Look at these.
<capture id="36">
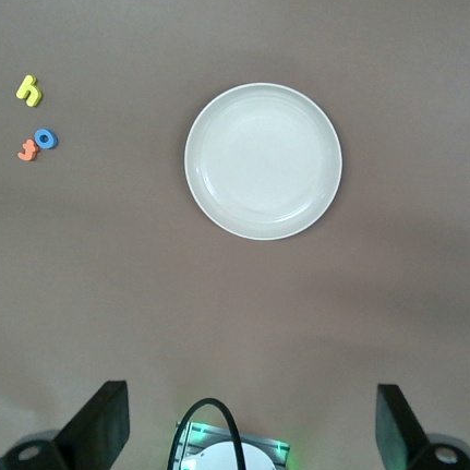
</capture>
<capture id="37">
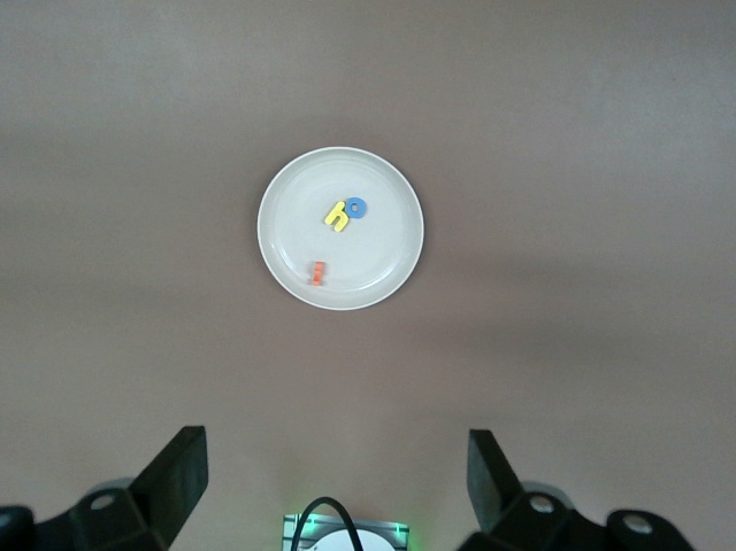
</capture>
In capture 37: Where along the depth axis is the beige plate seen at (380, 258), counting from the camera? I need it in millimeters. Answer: 562 mm
